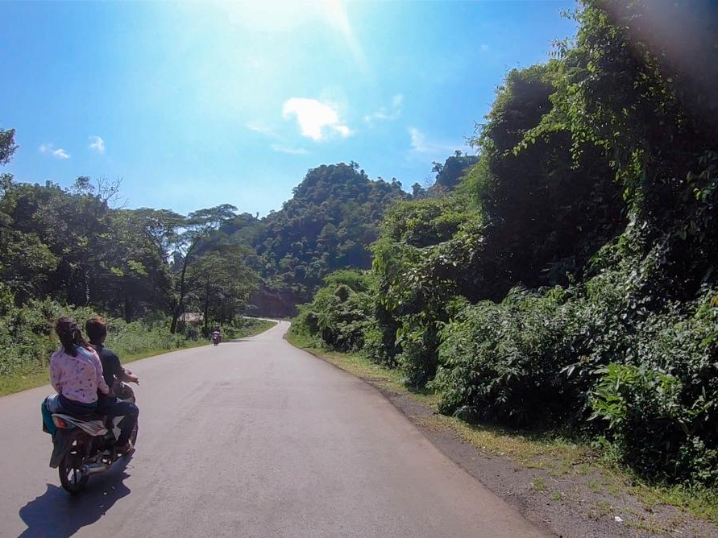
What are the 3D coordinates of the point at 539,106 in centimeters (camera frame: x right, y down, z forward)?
(439, -394, 1301)

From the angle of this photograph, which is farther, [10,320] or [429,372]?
[10,320]

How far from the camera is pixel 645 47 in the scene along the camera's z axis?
7.55 meters

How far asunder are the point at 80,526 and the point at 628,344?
6314mm

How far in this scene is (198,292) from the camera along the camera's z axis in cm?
5859

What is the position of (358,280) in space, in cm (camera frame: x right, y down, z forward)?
(-3, 85, 3911)

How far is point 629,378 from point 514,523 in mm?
2337

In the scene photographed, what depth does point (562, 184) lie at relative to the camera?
468 inches

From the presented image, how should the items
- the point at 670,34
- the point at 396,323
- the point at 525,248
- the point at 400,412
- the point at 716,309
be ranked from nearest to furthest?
the point at 716,309 → the point at 670,34 → the point at 400,412 → the point at 525,248 → the point at 396,323

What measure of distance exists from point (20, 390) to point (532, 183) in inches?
494

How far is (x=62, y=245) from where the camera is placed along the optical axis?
3851cm

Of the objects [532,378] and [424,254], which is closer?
[532,378]

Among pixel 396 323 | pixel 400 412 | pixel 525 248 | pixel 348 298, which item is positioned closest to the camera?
pixel 400 412

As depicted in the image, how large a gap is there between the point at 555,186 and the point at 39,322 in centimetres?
1927

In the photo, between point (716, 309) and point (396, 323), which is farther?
point (396, 323)

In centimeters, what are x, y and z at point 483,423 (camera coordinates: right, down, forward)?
(192, 239, 829)

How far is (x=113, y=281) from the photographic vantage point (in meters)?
44.0

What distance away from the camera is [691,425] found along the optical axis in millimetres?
5266

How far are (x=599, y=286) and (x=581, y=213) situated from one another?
394cm

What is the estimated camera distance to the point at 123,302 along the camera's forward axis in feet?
156

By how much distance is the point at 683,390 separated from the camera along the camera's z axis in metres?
5.50

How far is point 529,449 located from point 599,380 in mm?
1225

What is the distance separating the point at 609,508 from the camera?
4517 millimetres
